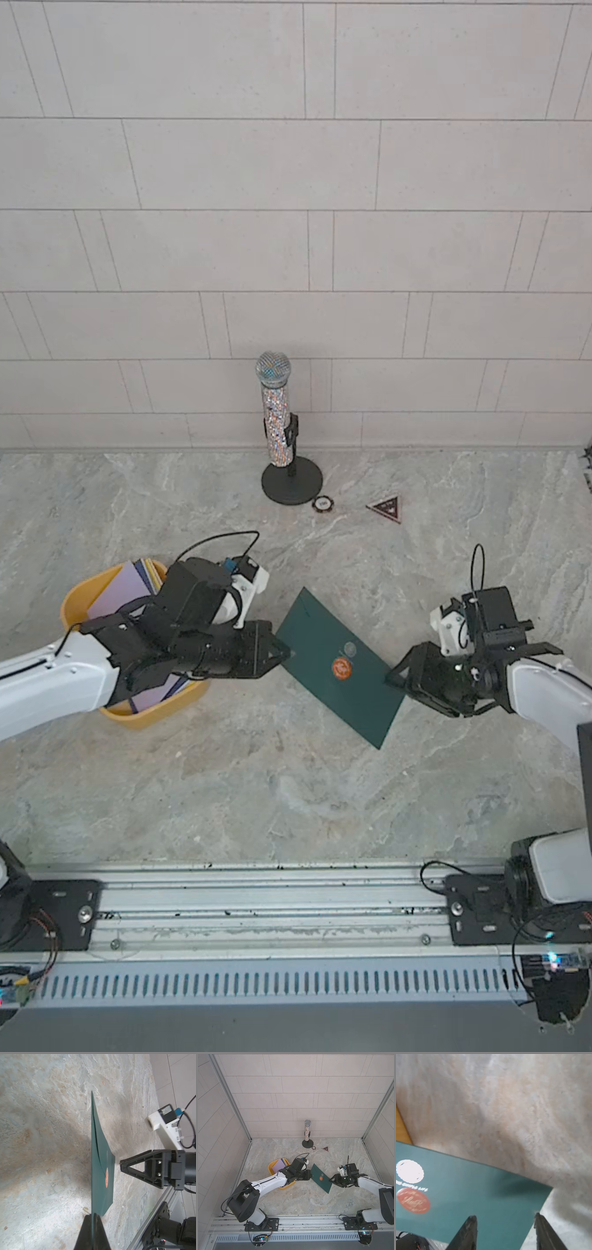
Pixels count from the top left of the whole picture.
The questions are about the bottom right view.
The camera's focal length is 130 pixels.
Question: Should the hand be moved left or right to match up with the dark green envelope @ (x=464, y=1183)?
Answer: left

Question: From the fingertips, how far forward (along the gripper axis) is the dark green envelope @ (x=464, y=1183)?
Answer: 40 millimeters

